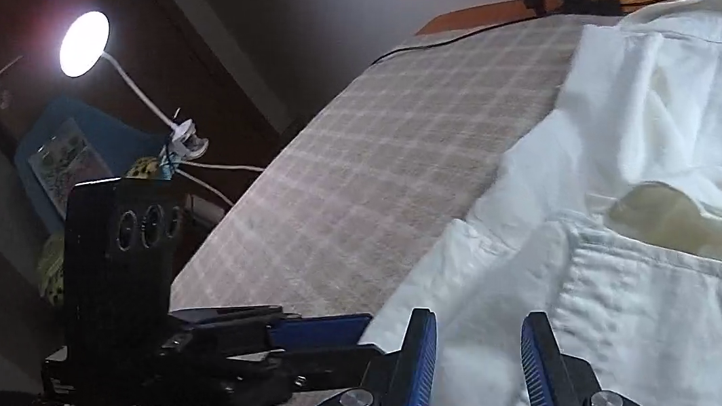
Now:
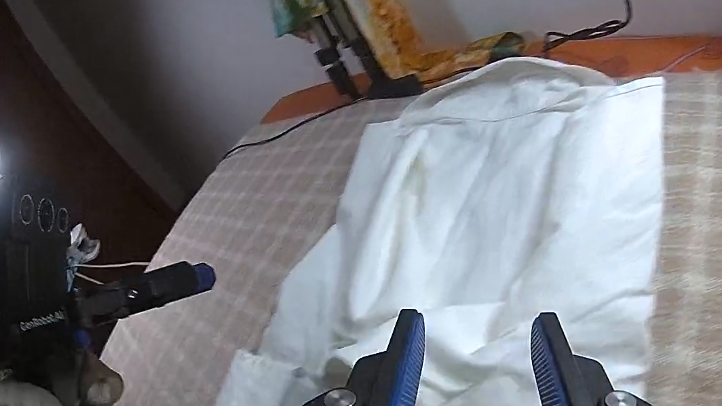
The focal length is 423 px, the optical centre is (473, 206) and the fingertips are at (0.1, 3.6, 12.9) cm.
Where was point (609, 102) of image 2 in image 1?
out of view
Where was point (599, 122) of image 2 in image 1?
out of view
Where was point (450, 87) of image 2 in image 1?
[667, 8]
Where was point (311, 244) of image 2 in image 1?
[524, 128]
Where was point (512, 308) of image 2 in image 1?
out of view
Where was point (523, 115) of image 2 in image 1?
out of view
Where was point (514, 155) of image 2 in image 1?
out of view
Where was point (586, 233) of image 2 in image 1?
out of view
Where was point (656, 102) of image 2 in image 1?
out of view
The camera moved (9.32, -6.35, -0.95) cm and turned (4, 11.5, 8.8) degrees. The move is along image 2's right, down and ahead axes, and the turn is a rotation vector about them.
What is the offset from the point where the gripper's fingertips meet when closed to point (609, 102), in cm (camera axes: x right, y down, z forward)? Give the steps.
Match in image 1: out of view, so can't triangulate
Depth by eye ~ 23.8 cm
Right of the camera ~ 8.1 cm
Down from the camera ~ -6.2 cm
Offset = (right, down, depth) - fingertips = (8.1, -6.2, 23.8) - (0.1, 3.6, 12.9) = (8.0, -9.8, 10.9) cm
Would closing now pinch that exact spot? no
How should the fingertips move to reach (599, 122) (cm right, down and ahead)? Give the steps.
Match in image 1: out of view, so can't triangulate
Depth by eye ~ 23.6 cm
Right of the camera ~ 7.3 cm
Down from the camera ~ -4.9 cm
Offset = (right, down, depth) - fingertips = (7.3, -4.9, 23.6) - (0.1, 3.6, 12.9) = (7.2, -8.5, 10.7) cm
Would closing now pinch that exact spot? no
